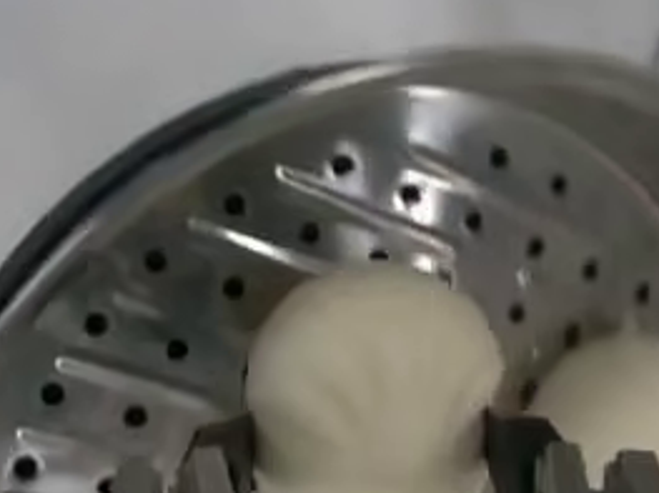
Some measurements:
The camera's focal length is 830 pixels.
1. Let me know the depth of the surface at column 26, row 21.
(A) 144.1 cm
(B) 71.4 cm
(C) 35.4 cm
C
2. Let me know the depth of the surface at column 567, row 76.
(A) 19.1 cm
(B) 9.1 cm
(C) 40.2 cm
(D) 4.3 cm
A
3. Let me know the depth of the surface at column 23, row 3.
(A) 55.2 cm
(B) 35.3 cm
B
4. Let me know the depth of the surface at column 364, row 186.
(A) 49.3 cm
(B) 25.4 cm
B
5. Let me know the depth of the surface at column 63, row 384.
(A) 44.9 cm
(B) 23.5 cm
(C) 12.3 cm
B
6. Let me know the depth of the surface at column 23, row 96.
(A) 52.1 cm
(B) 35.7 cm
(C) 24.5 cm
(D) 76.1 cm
B
